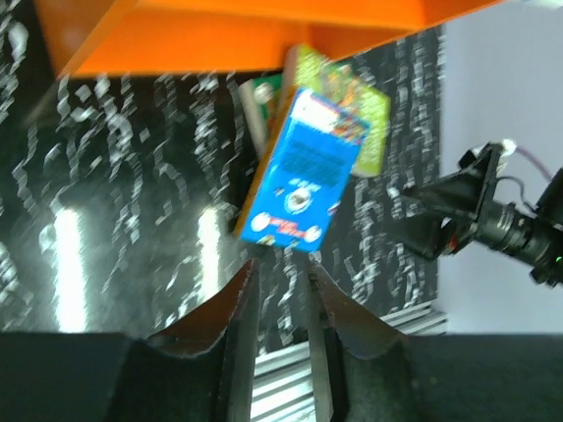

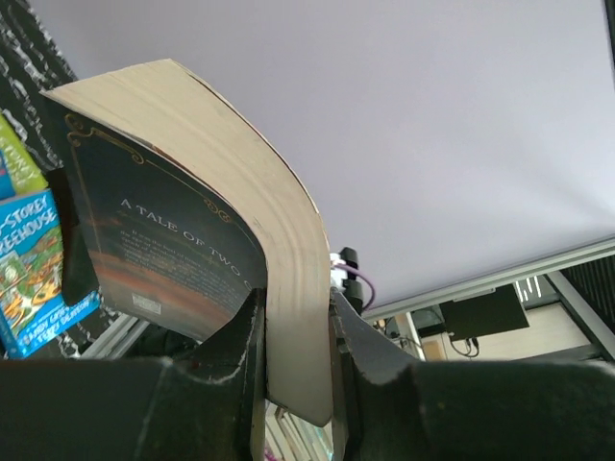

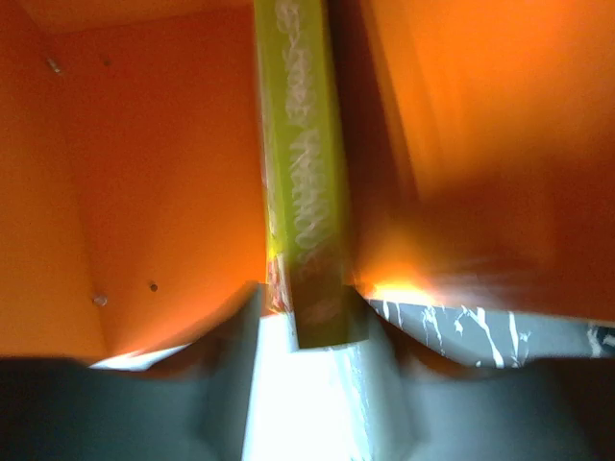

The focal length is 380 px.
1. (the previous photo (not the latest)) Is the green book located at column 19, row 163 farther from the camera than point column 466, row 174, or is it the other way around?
point column 466, row 174
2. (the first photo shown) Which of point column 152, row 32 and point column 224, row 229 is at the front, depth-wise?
point column 152, row 32
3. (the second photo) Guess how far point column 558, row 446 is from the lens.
approximately 0.029 m
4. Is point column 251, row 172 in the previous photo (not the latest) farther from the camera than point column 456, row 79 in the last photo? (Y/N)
Y
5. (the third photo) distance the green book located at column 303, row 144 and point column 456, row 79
approximately 0.050 m
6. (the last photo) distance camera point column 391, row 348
approximately 0.079 m
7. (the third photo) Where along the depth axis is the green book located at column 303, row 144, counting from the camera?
approximately 0.125 m
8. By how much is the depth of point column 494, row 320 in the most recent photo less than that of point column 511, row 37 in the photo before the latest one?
0.558 m
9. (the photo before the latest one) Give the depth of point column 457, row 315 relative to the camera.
approximately 1.019 m
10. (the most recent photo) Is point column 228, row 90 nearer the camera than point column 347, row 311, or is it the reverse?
point column 347, row 311
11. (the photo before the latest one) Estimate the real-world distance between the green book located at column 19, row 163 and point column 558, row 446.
approximately 0.695 m
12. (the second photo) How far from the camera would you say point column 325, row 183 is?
approximately 0.835 m
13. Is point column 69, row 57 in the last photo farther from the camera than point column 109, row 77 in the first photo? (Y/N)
N
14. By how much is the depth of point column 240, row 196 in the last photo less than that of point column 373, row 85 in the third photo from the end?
0.420 m
